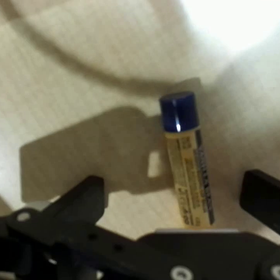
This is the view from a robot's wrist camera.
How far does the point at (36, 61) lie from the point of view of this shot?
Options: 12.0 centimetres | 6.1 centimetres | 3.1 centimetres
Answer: 12.0 centimetres
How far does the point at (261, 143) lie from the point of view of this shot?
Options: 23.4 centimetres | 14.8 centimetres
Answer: 14.8 centimetres
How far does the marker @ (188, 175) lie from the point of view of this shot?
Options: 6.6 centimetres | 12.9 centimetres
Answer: 12.9 centimetres
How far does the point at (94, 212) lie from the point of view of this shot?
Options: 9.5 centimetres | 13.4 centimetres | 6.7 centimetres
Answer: 9.5 centimetres
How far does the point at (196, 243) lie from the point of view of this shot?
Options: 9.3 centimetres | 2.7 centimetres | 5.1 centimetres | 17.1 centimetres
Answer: 9.3 centimetres
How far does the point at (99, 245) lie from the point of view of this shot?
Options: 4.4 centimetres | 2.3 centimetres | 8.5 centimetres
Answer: 8.5 centimetres
